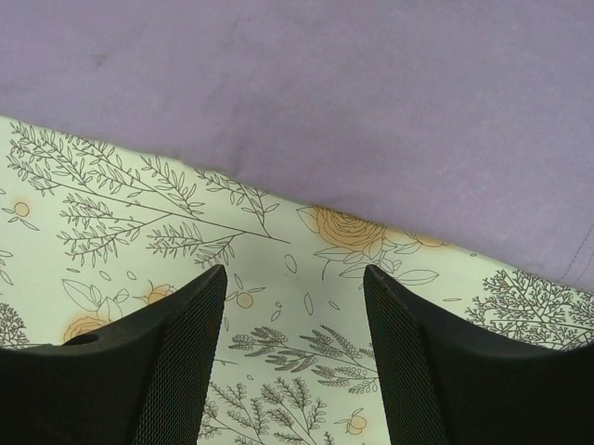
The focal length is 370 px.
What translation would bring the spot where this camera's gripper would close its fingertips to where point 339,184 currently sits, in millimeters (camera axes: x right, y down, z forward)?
(22, -40, 30)

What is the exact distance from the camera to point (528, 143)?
0.550 ft

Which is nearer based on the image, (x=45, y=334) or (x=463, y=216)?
(x=463, y=216)

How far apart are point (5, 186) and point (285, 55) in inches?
6.52

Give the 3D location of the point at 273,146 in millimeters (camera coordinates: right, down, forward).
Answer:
(-12, -39, 178)

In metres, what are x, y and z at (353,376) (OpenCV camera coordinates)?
(0.032, 0.085, 0.205)

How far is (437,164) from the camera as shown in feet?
0.569

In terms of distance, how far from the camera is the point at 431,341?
0.075 m

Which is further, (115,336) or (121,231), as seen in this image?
(121,231)

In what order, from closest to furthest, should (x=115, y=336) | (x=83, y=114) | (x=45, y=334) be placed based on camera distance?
(x=115, y=336) < (x=83, y=114) < (x=45, y=334)

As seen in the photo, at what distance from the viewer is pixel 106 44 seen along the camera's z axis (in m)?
0.173

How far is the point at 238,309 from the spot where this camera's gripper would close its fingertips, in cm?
6.6

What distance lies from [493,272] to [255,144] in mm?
136

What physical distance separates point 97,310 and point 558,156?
25.3 cm

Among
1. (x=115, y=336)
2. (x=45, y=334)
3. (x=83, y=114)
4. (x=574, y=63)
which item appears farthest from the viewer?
(x=45, y=334)

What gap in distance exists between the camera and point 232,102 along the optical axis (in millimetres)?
174

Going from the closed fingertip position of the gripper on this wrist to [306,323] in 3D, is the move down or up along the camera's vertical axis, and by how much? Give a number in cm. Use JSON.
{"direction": "down", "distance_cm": 3.4}

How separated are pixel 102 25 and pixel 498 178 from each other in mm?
202

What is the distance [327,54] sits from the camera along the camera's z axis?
0.545 feet

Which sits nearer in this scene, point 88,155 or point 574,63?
point 574,63

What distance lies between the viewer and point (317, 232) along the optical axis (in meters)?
0.187

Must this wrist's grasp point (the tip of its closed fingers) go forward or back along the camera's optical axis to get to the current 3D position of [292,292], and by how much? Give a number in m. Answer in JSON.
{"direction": "forward", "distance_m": 0.047}

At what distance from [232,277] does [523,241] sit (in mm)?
149

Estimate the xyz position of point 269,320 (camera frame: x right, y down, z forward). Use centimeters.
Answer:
(-1.5, 5.2, 20.1)

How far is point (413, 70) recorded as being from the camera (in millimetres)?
165

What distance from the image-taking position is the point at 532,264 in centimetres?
18.0

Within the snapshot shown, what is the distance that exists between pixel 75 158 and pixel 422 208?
17.9cm
